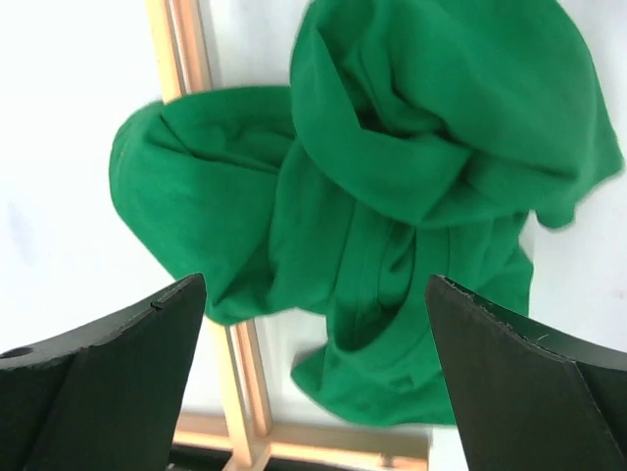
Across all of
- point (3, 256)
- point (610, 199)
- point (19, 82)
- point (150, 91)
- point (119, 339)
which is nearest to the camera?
point (119, 339)

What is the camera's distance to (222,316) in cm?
24.6

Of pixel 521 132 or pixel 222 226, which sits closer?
pixel 521 132

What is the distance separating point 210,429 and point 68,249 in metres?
0.22

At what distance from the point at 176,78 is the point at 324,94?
0.373ft

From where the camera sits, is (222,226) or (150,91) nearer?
(222,226)

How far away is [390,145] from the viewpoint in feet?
0.60

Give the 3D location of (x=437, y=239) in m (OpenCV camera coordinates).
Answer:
(0.066, 0.001, 0.212)

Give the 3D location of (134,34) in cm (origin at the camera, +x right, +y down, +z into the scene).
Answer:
(-14.4, -15.9, 29.7)

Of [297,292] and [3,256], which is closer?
[297,292]

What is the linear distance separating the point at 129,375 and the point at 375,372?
0.17 meters

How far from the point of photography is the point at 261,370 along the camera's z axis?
31.6 cm

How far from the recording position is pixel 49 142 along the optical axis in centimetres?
34.7

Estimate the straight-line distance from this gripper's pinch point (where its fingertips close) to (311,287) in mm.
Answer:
86

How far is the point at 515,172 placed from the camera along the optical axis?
178 mm

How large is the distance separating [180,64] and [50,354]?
0.734ft

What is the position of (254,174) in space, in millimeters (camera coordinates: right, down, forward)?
(-42, -42, 253)

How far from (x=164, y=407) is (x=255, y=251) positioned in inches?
5.15

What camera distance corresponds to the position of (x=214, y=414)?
0.35 metres

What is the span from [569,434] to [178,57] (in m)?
0.27

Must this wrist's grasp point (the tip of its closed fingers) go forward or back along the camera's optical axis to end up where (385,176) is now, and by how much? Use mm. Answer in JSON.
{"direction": "forward", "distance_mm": 38}

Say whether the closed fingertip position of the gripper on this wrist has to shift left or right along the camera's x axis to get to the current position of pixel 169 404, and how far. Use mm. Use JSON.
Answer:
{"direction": "left", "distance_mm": 43}

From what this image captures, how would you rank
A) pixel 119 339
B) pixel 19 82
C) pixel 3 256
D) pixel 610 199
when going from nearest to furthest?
1. pixel 119 339
2. pixel 610 199
3. pixel 19 82
4. pixel 3 256

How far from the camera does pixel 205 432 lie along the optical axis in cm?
33.3

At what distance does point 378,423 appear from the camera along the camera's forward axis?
0.894 ft

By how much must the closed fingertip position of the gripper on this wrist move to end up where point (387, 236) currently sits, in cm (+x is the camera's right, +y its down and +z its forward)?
(4.1, -1.8, 7.3)

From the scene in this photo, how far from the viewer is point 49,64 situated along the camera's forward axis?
329mm
